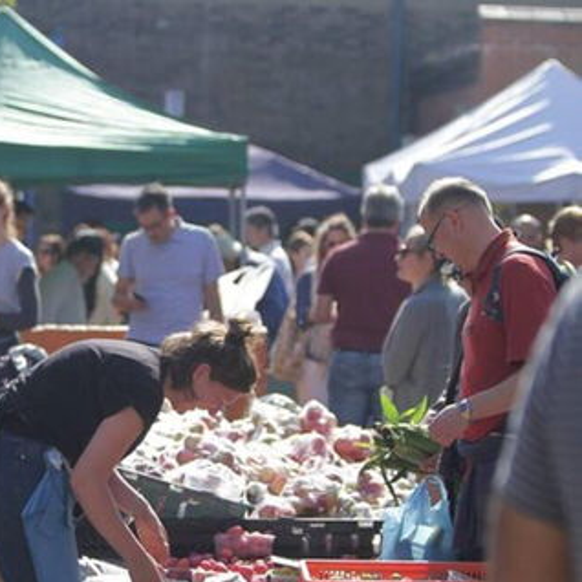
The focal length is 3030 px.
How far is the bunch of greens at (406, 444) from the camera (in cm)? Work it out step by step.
Edges: (422, 399), (397, 499)
Actual size: about 36.2 cm
Apparent size = sqrt((422 - 397)^2 + (499 - 399)^2) = 103 px
Depth = focal length * actual size / apparent size = 3030 * 36.2 / 103 = 1064.9 cm
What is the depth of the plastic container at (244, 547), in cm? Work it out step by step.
Edges: (214, 546), (273, 543)
Actual size: about 21.3 cm
Apparent size = sqrt((273 - 214)^2 + (546 - 543)^2) = 59 px
Depth = focal length * actual size / apparent size = 3030 * 21.3 / 59 = 1093.9 cm
